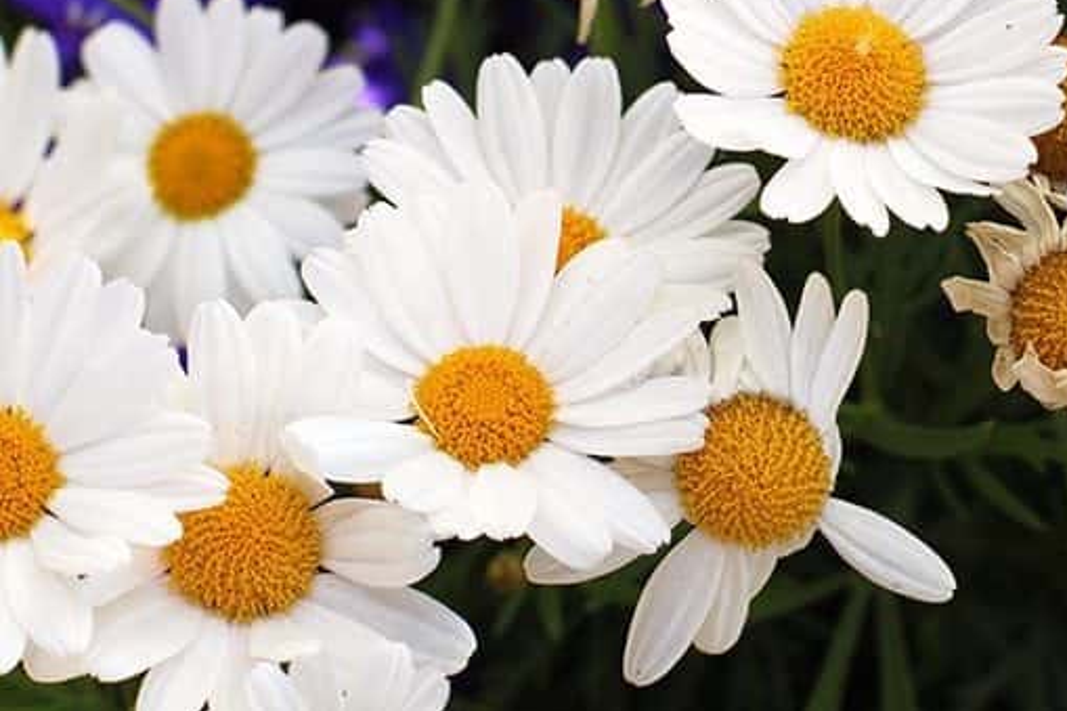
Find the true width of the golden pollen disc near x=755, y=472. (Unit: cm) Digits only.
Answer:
1.3
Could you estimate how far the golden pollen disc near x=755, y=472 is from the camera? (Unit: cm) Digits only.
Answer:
31.1
